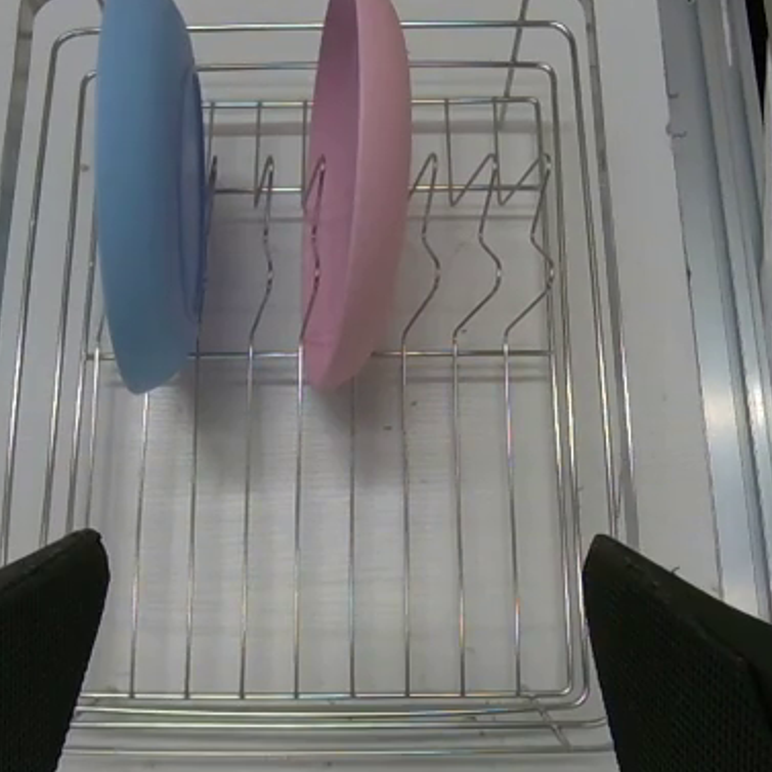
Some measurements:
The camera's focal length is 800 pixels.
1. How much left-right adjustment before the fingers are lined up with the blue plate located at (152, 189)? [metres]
0.085 m left
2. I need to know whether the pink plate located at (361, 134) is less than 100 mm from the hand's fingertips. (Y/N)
N
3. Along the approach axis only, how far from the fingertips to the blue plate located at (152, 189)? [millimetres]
203 mm
